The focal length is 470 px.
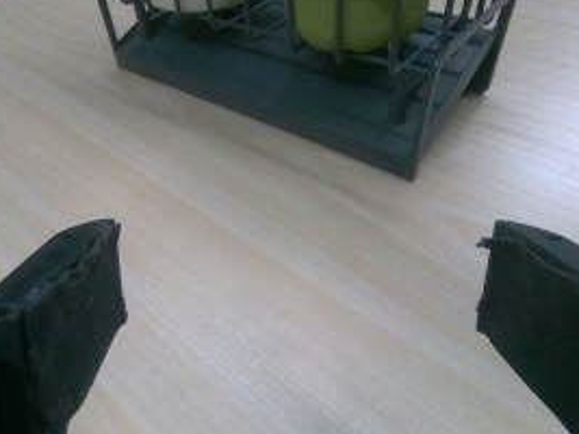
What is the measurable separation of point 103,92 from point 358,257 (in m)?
0.21

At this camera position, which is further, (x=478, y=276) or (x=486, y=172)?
(x=486, y=172)

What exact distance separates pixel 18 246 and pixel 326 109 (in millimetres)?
166

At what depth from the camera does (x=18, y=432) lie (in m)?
0.06

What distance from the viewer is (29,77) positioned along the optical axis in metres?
0.33

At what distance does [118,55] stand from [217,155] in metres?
0.13

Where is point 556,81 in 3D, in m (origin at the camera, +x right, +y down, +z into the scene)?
(0.158, -0.081, 0.289)

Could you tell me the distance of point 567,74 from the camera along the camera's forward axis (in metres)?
0.29

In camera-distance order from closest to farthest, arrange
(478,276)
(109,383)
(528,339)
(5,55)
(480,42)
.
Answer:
(528,339), (109,383), (478,276), (480,42), (5,55)

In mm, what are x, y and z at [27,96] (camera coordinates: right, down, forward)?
(-181, -83, 311)

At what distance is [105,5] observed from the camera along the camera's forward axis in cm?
30.2

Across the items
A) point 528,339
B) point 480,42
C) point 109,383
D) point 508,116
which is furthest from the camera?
point 508,116

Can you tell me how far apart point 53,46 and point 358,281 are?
12.68 inches

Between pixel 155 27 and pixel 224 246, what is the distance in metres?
0.19

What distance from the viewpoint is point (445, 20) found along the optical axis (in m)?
0.20

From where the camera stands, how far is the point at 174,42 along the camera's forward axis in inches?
12.14

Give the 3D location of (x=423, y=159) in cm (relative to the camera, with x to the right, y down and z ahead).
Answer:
(6.7, -2.9, 24.2)

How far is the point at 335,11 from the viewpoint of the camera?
8.03 inches

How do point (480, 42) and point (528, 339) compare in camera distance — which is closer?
point (528, 339)

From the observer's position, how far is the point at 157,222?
0.22 meters

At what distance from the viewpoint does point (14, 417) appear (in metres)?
0.06

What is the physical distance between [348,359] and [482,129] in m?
0.16
